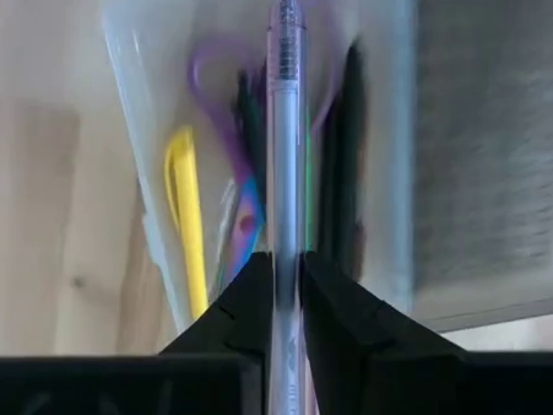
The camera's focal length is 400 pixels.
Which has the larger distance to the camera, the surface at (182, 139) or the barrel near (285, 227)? The surface at (182, 139), by depth.
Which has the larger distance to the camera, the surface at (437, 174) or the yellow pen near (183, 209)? The surface at (437, 174), by depth.
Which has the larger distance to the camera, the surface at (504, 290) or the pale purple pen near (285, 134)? The surface at (504, 290), by depth.
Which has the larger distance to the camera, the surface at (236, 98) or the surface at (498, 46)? The surface at (498, 46), by depth.
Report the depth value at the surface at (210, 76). Close to 8.0 inches.
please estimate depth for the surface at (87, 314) 8.8 inches or so.
